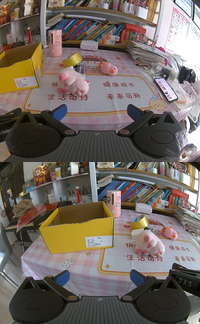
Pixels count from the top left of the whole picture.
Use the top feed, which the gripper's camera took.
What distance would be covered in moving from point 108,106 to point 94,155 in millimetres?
254

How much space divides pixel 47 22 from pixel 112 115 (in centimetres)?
81.4

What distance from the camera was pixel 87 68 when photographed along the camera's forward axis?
17.47 inches

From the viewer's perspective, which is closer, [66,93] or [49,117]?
[49,117]

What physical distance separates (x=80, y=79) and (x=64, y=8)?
1.960 feet

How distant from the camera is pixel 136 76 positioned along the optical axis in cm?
45.0

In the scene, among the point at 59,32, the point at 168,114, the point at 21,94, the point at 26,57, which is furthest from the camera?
the point at 59,32

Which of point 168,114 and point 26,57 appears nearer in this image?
point 168,114

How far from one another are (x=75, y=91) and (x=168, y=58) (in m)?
0.684

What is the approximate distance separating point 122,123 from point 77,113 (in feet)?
0.430

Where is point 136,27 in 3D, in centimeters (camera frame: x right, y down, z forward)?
(36.5, -50.6, 68.5)

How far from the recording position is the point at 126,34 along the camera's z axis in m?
0.747

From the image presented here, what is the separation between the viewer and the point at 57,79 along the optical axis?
355 millimetres

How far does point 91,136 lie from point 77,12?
2.818 ft

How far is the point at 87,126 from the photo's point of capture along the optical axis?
0.732 ft

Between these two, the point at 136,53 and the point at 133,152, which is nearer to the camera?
the point at 133,152

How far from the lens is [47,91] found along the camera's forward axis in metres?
0.296

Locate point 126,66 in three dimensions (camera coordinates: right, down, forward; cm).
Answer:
(17.7, -9.8, 52.3)

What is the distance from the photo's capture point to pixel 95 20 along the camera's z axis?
62.8 centimetres

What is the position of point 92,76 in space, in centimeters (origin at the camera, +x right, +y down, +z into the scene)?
(-1.7, -2.7, 39.9)

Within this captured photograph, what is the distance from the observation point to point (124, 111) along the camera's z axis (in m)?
0.275

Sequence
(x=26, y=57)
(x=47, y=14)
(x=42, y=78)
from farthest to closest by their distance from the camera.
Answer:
(x=47, y=14), (x=26, y=57), (x=42, y=78)

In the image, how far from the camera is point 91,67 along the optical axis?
458 mm
